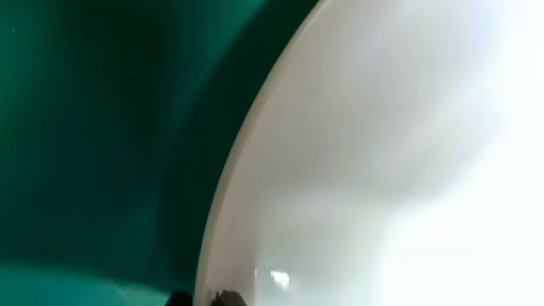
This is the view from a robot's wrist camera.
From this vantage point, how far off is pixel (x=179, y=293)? 0.090 meters
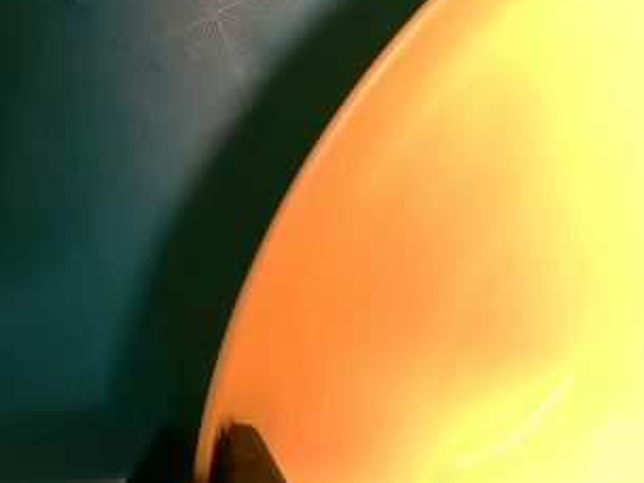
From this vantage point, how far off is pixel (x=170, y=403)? 0.094 meters
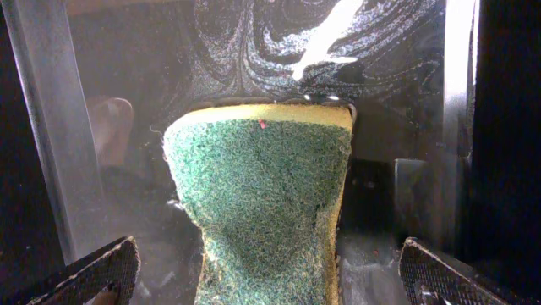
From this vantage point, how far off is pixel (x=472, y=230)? 0.096 meters
